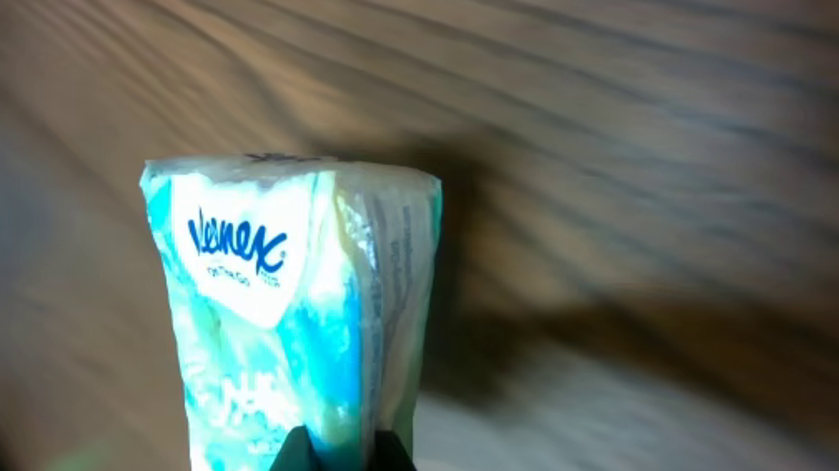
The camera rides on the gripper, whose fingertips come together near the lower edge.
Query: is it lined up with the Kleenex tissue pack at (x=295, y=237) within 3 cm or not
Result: No
